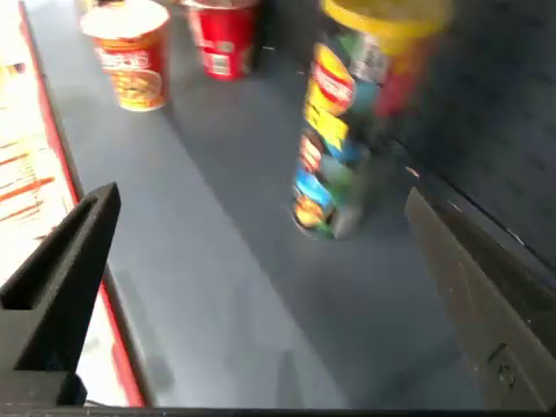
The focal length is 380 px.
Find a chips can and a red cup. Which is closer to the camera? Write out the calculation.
Chips can: at (123, 24), depth ≈ 43.1 cm
Red cup: at (221, 17), depth ≈ 47.7 cm
Comparison: 43.1 < 47.7
Closer to the camera: chips can
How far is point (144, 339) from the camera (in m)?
0.300
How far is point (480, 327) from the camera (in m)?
0.086
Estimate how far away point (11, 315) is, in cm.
7.4
